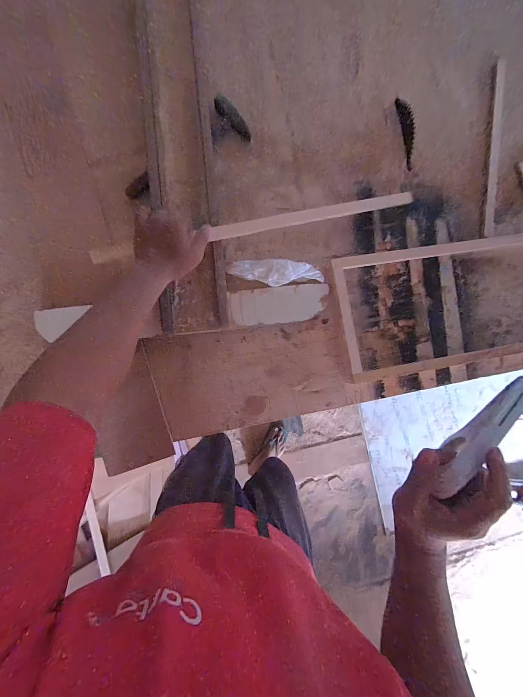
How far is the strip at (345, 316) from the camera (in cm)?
55.6
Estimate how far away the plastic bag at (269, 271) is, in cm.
53.9
